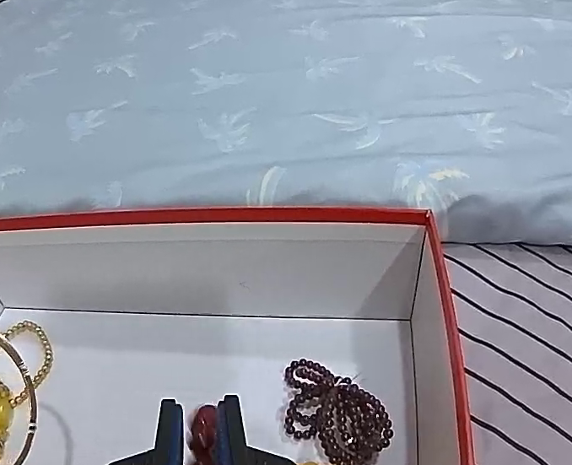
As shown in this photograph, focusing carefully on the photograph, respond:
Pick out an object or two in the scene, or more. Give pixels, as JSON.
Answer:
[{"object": "dark red bead bracelet", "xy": [203, 456]}]

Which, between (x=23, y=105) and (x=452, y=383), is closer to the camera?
(x=452, y=383)

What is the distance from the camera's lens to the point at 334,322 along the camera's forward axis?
24.4 centimetres

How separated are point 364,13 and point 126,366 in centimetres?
39.8

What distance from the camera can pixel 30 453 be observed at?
195mm

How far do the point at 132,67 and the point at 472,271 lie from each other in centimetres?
31.0

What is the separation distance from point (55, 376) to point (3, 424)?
3.6 centimetres

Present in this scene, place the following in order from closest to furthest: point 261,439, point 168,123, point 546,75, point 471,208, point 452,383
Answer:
point 452,383 < point 261,439 < point 471,208 < point 168,123 < point 546,75

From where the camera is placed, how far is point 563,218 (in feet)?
0.838

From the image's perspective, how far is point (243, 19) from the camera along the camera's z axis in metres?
0.477

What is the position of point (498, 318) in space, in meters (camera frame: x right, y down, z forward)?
(0.104, 0.039, 0.237)

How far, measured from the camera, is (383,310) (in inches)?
9.43

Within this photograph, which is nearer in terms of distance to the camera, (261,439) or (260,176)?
(261,439)

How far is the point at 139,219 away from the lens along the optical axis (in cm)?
21.8

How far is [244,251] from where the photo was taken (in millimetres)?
224

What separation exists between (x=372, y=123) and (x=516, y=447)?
0.202 meters

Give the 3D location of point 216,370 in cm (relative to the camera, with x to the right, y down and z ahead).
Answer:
(-3.1, 6.2, 22.8)

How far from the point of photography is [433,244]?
195 millimetres
